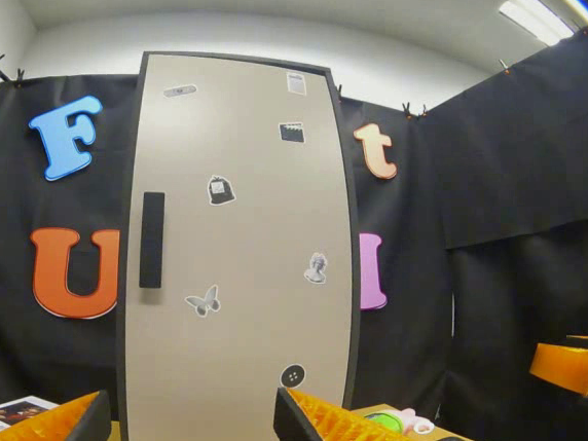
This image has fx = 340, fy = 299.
Depth reading at point (x=262, y=344) (millimetres)?
442 millimeters.
Of point (x=271, y=197) and point (x=60, y=341), which lies nearer to the camera?
Point (x=271, y=197).
So how far is point (x=60, y=341) from point (x=381, y=61) (millimetres)?
2280 millimeters.
Along the viewing direction, how far away is point (x=396, y=363) (millimetres)?
1016 millimeters.
Please give distance of point (x=396, y=363) from point (x=262, y=344). (in millimetres)
789 millimeters.
Which is closer to the camera if you compare point (x=381, y=61) and point (x=461, y=315)?
Point (x=461, y=315).
From the camera, how far is point (x=58, y=320) (millimetres)?
664 millimeters.
